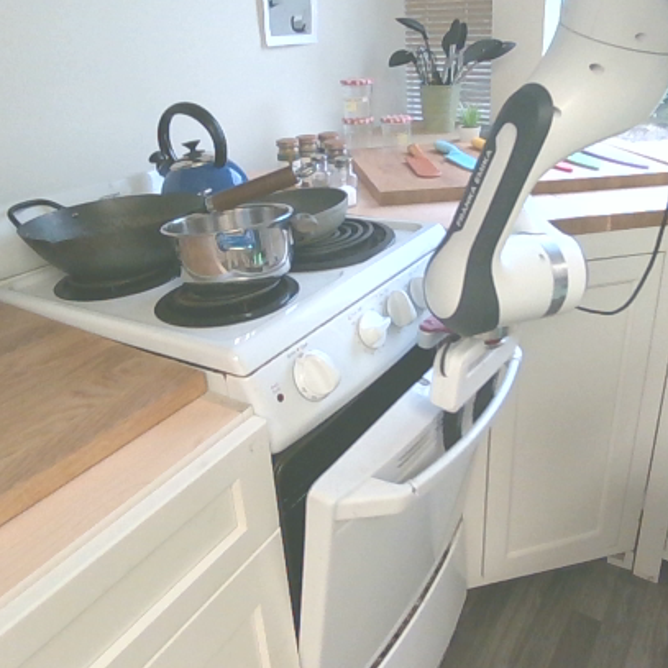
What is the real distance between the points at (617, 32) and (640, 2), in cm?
2.6
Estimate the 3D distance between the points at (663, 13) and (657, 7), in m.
0.008
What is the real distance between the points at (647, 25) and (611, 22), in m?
0.03
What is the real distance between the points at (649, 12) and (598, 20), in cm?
3.8
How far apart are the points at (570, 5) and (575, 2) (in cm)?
0.7
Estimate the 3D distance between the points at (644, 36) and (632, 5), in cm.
2.6
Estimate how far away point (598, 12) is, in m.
0.53
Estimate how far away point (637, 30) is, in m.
0.52
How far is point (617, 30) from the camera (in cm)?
52.2
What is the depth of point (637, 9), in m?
0.51
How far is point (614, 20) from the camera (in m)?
0.52
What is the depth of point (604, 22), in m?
0.53
